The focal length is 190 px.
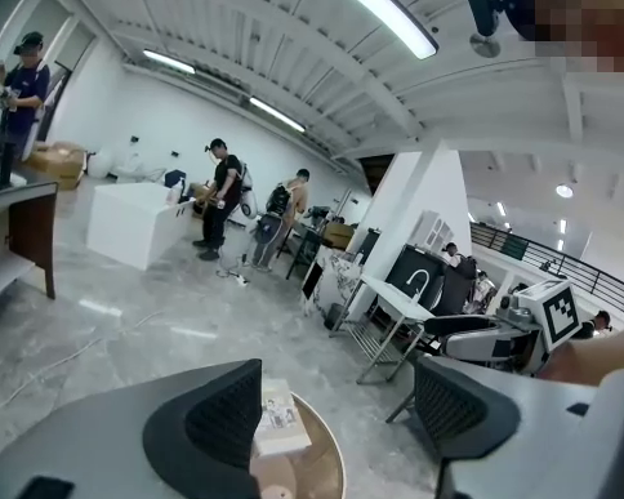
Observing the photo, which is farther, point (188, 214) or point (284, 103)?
point (284, 103)

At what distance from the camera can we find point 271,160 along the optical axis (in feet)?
15.403

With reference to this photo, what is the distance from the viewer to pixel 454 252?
319.3cm

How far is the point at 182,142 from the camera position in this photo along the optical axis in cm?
402.3

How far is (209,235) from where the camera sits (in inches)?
112.13

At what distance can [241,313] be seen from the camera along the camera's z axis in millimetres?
1764

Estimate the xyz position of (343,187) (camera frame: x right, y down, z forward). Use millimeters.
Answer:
(873, -1787, 5424)

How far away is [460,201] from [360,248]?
287.5 centimetres

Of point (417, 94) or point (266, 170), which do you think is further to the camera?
point (266, 170)

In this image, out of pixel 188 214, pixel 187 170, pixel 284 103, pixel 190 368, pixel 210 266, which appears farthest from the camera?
pixel 187 170

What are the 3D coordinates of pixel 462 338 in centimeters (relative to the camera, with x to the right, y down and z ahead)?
(15.3, 9.1, 15.2)

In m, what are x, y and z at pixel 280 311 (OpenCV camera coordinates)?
(-0.362, 0.684, 2.108)

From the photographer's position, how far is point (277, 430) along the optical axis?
1.511 ft

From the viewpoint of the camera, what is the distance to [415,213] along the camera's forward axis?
2.102 m

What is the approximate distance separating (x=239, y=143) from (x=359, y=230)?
362.4 centimetres

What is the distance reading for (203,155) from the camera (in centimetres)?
425.2

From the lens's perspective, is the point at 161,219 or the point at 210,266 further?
the point at 210,266

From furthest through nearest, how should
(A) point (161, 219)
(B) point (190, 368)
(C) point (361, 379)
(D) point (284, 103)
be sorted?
(D) point (284, 103), (A) point (161, 219), (C) point (361, 379), (B) point (190, 368)

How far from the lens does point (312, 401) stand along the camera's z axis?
110.7cm

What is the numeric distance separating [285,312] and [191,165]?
431.4 centimetres

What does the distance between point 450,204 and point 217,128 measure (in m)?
5.531

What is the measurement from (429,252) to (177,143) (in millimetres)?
5612

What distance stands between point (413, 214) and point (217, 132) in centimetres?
467.5
